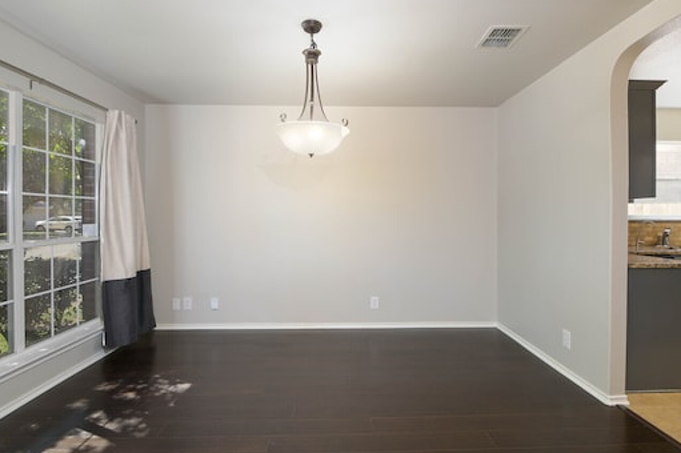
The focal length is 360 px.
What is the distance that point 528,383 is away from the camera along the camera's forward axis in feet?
9.36

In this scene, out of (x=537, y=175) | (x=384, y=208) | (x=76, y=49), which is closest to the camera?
(x=76, y=49)

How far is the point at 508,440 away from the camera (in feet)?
7.12

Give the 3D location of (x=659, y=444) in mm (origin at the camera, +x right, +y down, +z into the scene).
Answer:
(1825, 1241, 2080)

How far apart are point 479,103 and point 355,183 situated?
5.37 ft

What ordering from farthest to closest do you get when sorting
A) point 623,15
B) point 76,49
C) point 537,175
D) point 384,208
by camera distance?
point 384,208 → point 537,175 → point 76,49 → point 623,15

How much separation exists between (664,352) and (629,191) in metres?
1.19

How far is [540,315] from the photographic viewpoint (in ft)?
10.8

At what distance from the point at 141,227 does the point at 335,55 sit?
252cm

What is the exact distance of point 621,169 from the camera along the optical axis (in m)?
2.37

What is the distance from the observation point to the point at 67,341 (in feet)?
10.0

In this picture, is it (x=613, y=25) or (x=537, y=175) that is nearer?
(x=613, y=25)

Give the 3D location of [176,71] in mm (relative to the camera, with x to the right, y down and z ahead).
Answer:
(-1402, -1340, 3106)

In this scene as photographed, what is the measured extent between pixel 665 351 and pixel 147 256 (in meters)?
4.51

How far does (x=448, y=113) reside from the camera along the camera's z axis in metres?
4.09

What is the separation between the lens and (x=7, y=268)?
2551 mm

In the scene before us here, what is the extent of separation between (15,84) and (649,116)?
4.56m

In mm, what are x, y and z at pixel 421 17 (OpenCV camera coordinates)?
(508, -1295, 2179)

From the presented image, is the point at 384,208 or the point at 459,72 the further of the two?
the point at 384,208

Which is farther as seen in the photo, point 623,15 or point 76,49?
point 76,49

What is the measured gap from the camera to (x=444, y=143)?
162 inches

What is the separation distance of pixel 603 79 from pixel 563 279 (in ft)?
5.04

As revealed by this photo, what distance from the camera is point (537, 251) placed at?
3301 millimetres
